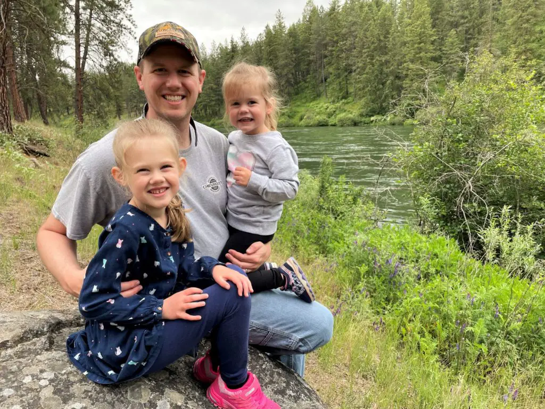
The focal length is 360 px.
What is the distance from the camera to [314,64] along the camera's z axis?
5859cm

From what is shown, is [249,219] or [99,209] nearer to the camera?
[99,209]

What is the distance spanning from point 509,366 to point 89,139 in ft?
37.4

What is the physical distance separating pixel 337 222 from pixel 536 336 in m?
3.72

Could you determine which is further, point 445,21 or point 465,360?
point 445,21

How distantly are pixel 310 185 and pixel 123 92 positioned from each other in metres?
13.4

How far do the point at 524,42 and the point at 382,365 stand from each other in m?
43.1

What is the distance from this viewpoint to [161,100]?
1.97 meters

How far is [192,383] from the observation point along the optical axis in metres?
1.66

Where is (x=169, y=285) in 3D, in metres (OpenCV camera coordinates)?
(-0.45, 0.35, 1.55)

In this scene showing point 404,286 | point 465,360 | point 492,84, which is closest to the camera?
point 465,360

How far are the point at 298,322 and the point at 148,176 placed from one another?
120 cm

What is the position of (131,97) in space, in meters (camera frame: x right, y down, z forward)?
(-22.22, -16.93, 56.19)

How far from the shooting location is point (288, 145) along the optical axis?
8.00 feet

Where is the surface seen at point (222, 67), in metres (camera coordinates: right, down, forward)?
(-7.17, -19.55, 50.78)

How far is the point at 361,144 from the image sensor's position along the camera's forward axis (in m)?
20.2

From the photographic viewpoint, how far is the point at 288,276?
2146 millimetres

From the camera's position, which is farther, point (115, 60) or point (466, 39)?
point (466, 39)

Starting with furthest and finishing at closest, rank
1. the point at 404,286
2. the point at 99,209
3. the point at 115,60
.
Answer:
the point at 115,60
the point at 404,286
the point at 99,209

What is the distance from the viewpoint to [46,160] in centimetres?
865

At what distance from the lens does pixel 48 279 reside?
117 inches

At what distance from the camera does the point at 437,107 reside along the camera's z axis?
7.38 meters

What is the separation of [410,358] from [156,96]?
8.59ft
